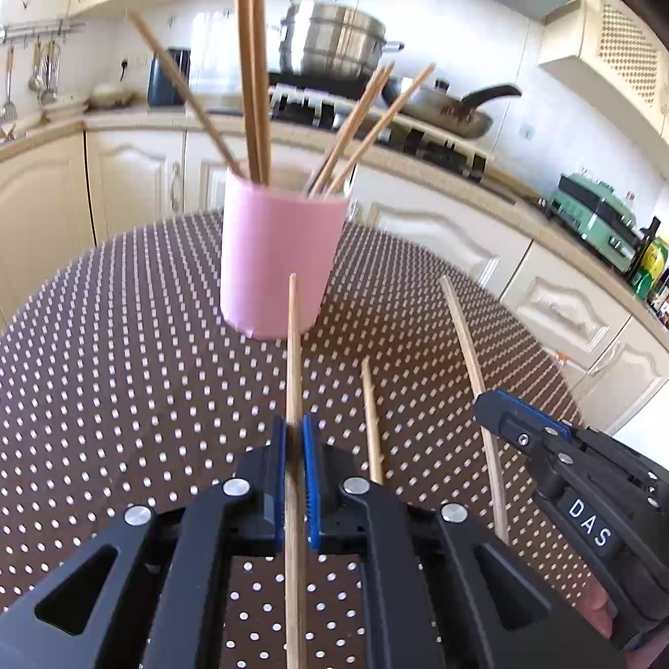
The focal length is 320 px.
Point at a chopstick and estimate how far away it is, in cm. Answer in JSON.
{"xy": [191, 101], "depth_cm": 13.4}
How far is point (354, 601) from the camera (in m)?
0.12
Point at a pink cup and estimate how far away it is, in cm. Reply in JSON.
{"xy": [277, 233], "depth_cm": 17.2}
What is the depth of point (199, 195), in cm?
70.8
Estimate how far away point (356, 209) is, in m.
0.61
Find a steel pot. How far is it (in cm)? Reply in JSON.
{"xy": [432, 105], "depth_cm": 51.8}
